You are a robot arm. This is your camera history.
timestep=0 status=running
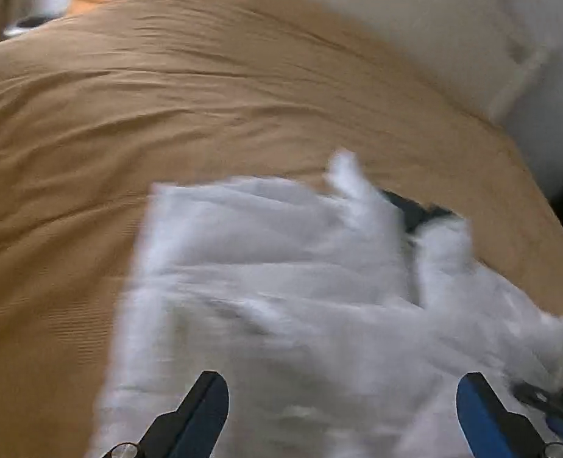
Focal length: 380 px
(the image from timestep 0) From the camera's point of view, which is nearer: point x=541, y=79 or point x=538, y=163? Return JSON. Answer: {"answer": "point x=541, y=79"}
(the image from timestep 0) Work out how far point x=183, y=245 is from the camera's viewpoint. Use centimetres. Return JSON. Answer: {"answer_cm": 32.5}
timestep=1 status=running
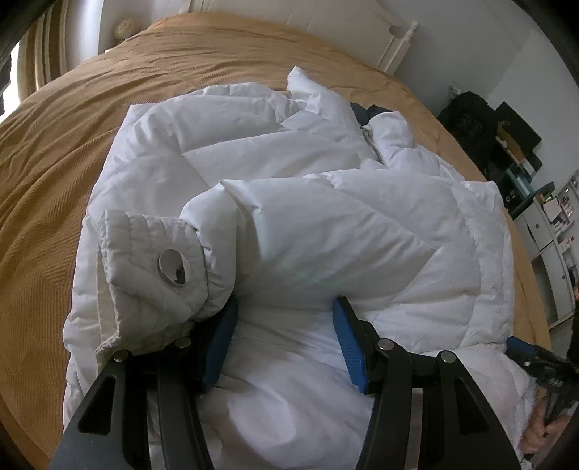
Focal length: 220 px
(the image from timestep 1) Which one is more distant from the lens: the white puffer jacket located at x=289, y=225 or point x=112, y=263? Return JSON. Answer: {"answer": "white puffer jacket located at x=289, y=225"}
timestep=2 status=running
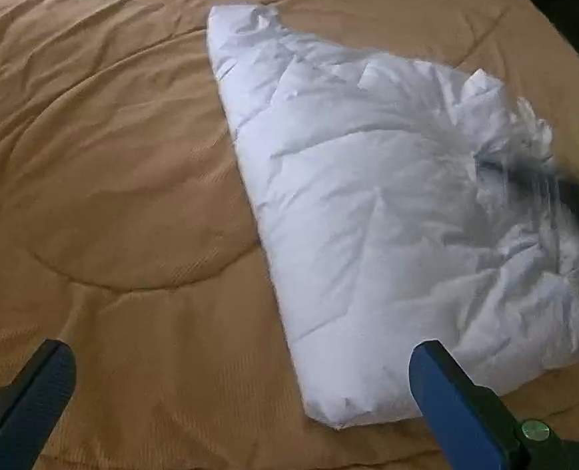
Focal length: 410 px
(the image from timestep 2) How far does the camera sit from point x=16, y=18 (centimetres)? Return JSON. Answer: {"answer_cm": 47.9}
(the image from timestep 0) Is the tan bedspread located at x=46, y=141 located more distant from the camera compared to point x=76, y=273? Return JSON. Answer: {"answer": true}
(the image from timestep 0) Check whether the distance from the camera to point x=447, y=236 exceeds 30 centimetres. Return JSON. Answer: {"answer": true}
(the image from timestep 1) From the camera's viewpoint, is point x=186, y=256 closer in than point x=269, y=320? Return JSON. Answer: {"answer": true}
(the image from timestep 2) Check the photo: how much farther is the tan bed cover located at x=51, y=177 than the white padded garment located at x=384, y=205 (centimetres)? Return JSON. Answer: {"answer_cm": 8.0}
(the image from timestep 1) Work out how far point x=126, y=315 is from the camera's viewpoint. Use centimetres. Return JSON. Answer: {"answer_cm": 6.4}
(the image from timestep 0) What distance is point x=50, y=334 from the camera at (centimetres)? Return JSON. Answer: {"answer_cm": 24.2}
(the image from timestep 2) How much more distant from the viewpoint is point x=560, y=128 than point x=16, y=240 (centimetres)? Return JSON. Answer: {"answer_cm": 32.8}
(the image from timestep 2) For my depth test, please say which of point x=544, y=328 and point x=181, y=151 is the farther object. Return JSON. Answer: {"answer": "point x=181, y=151"}
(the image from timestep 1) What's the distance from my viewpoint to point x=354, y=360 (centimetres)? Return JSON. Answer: {"answer_cm": 8.2}
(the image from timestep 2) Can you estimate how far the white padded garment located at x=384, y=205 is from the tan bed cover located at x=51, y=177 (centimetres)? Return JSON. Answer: {"answer_cm": 31.6}
